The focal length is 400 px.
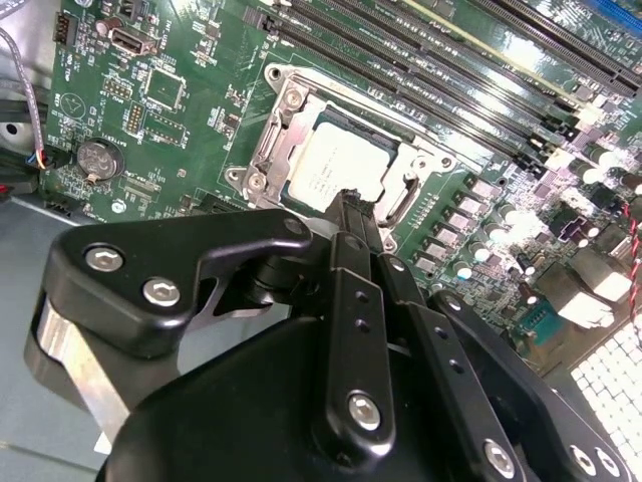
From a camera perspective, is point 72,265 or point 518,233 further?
point 518,233

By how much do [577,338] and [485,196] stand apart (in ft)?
0.334

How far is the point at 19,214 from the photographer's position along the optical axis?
21.0cm

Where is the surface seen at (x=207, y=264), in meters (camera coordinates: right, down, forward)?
(-0.025, 0.006, 0.089)

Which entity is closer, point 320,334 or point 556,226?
point 320,334

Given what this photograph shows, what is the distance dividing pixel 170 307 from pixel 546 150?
0.179 meters

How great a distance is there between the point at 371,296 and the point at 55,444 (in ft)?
0.413

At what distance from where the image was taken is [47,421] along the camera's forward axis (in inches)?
5.57

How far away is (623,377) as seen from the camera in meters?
0.192

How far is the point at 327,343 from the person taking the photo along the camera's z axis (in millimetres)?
78

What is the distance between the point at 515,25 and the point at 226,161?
0.146m

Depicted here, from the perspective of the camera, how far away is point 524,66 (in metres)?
0.175

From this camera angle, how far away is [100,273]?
0.230ft

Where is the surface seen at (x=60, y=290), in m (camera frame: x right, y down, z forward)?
(-0.046, 0.009, 0.069)

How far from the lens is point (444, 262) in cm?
23.1

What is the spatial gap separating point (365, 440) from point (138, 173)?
19.4cm

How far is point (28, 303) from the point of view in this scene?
0.174m

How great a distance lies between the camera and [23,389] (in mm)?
146

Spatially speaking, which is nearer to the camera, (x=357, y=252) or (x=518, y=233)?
(x=357, y=252)

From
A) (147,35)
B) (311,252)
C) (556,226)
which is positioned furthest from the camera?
(556,226)

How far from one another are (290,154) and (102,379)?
145 millimetres

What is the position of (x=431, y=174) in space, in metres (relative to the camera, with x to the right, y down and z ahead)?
(0.058, -0.033, 0.204)

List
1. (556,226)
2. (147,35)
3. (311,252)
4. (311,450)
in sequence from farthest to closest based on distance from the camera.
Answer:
(556,226), (147,35), (311,252), (311,450)
